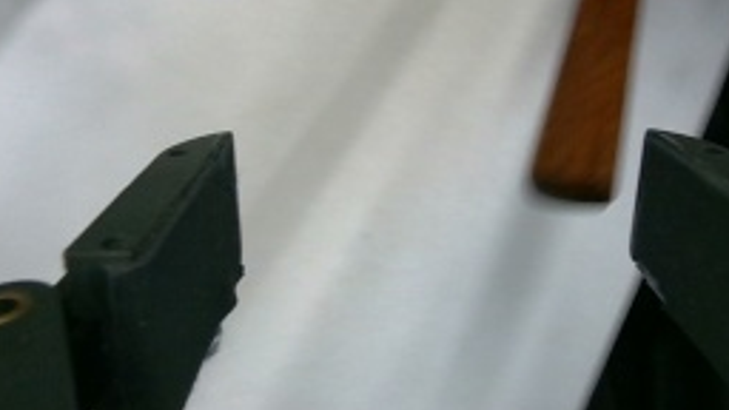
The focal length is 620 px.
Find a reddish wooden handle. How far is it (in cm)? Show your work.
Pixel: (579, 135)
Edge pixels: (567, 48), (628, 58)
Span in pixels = sqrt((628 - 567)^2 + (58 - 48)^2) = 62 px
Actual span ≈ 1.3 cm
Depth = focal length * actual span / span in pixels = 620 * 1.3 / 62 = 13.0 cm
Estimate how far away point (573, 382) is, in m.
0.199
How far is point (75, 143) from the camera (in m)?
0.192
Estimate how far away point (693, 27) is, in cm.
23.5
